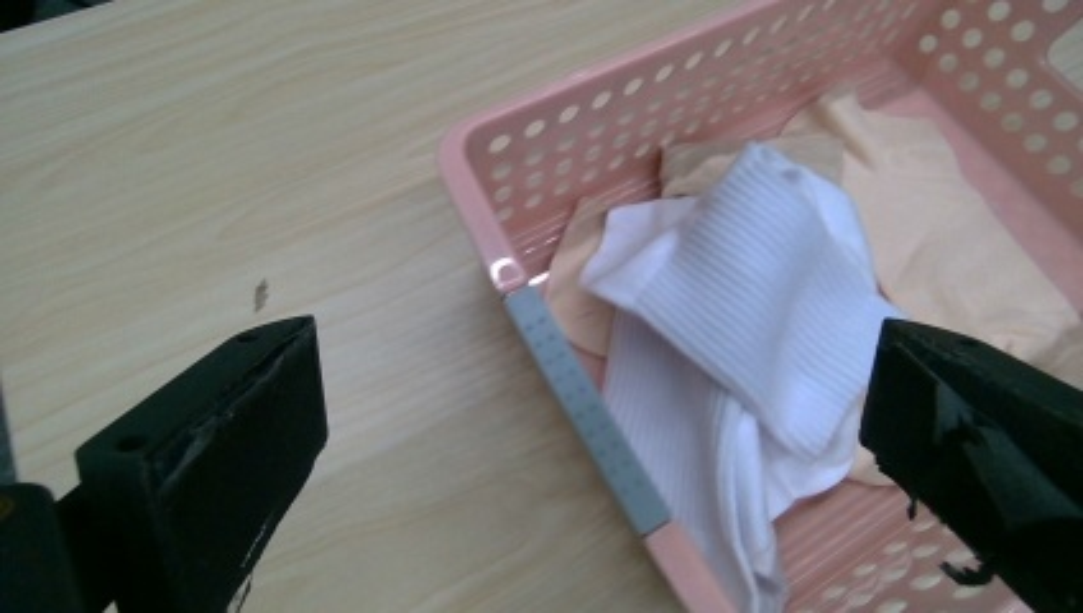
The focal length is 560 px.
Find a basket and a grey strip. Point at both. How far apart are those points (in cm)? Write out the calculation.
Basket: at (941, 62), depth ≈ 29.9 cm
Grey strip: at (555, 356), depth ≈ 16.4 cm
Difference across the image ≈ 25.9 cm
Depth difference = 29.9 - 16.4 = 13.5 cm
Total distance = √(difference across the image² + depth difference²) = √(25.9² + 13.5²) = 29.2 cm
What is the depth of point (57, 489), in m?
0.224
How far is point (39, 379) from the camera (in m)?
0.240
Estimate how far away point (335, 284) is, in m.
0.261
